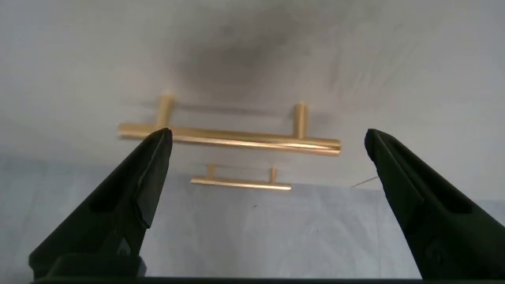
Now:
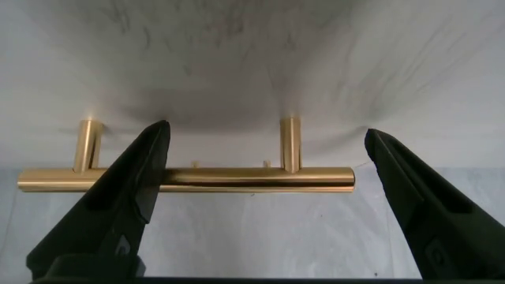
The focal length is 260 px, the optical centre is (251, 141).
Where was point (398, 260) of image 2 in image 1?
hidden
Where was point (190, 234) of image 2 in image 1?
[195, 237]
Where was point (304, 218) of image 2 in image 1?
[301, 232]
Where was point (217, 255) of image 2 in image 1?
[218, 259]
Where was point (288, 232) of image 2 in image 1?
[285, 243]
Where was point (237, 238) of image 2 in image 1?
[238, 245]
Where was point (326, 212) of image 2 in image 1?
[322, 228]
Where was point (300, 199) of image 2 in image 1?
[298, 214]
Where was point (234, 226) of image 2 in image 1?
[236, 233]
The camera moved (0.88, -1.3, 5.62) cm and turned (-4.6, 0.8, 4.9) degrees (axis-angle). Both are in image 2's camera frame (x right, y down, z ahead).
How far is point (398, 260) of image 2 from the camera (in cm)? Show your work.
In image 1: hidden, so can't triangulate
Estimated depth ≈ 50.8 cm
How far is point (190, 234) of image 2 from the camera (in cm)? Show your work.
In image 1: (195, 237)
Lens distortion: small
Corrected for the turn = (195, 237) rotated by (4.6, -0.8, -4.9) degrees = (200, 219)
Disparity in y = 219 - 234 = -15 px
Pixels from centre = 219 - 141 = 78 px
Depth = (focal length × move down - pixels from centre × move ahead) / disparity = (260 × (-1.3) - 78 × 5.62) / (-15) = (-338 - 438.36) / (-15) = -776.36 / (-15) = 51.8 cm
